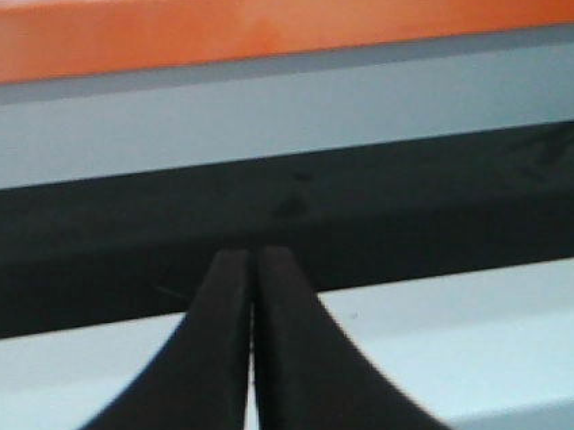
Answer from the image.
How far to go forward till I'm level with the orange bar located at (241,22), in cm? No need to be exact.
9
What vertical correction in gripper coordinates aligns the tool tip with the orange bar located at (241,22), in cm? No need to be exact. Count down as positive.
-3
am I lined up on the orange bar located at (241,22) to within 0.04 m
yes
